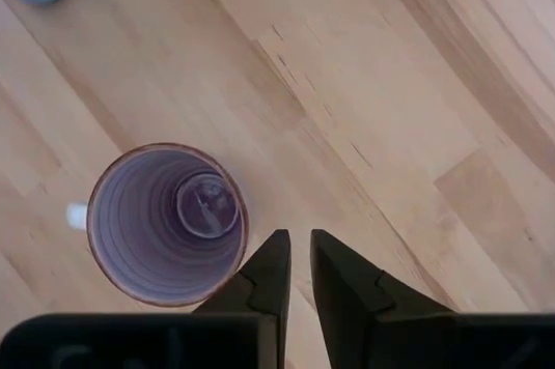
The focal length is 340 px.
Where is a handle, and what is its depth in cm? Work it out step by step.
Pixel: (78, 208)
Edges: (77, 202), (77, 228)
Size in the image = 228 − 202 = 26 px
Real size ≈ 2.2 cm
Depth = focal length × real size / size in the image = 340 × 2.2 / 26 = 28.8 cm
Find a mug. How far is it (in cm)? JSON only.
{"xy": [163, 217], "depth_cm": 24.8}
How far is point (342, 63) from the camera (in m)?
0.268
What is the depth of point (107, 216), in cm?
18.4
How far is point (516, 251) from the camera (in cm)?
27.0
